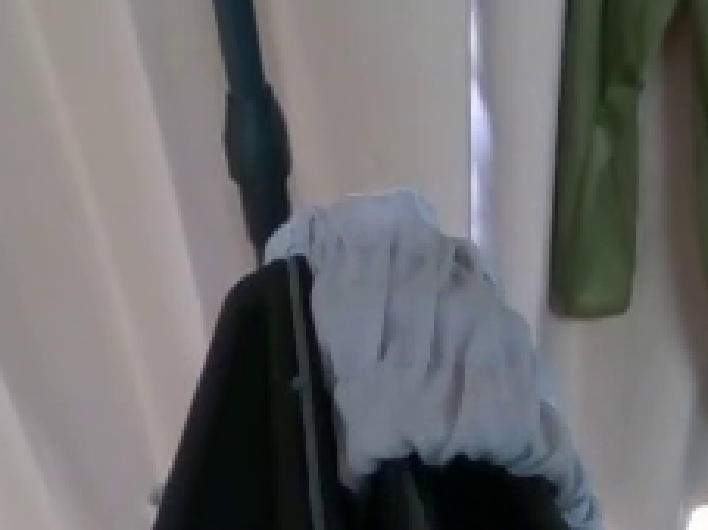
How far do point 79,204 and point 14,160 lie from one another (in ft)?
0.231

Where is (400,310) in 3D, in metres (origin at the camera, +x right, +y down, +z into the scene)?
(0.004, 0.005, 0.104)

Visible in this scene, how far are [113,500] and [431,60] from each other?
0.562 metres

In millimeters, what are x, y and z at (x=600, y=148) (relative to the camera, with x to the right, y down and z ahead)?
(188, -90, 831)

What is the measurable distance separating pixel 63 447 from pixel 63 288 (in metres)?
0.183

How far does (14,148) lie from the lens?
0.739m

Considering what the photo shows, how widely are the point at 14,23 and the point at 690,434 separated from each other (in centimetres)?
78.4

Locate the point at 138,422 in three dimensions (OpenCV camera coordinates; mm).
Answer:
(-213, 154, 983)

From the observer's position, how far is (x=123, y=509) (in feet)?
3.392

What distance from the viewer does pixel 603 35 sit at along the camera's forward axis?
2.533 feet

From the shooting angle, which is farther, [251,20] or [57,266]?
[57,266]

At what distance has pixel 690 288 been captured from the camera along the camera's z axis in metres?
0.948

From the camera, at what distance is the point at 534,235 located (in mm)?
843

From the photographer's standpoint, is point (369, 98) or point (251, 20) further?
point (369, 98)

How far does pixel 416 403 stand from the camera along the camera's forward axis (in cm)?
9.2

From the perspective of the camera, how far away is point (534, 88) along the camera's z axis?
74.7 centimetres

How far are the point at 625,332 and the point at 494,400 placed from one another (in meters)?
0.943

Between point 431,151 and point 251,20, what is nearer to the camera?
point 251,20

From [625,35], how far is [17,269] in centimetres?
48.6

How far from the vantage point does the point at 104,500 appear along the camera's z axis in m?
1.008

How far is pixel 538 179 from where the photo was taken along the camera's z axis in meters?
0.804
